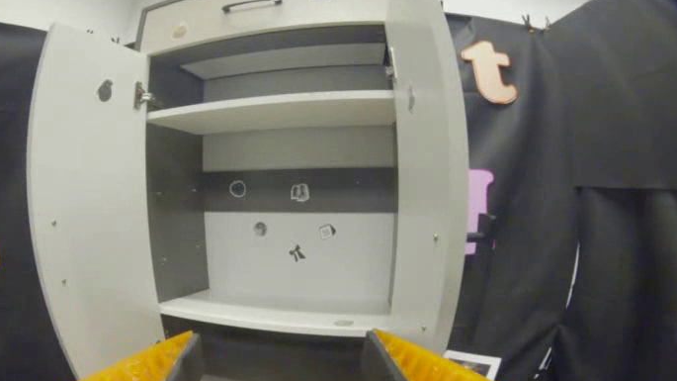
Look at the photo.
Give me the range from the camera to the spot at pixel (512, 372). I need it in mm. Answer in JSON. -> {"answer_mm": 989}
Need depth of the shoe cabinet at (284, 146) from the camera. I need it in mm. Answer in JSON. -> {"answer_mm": 847}
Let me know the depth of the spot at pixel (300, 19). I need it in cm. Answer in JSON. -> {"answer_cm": 49.1}
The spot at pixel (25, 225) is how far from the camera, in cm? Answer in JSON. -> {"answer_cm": 70.3}
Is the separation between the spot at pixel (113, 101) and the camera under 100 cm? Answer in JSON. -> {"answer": true}
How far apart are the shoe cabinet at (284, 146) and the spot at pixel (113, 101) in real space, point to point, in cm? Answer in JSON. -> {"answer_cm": 47.7}
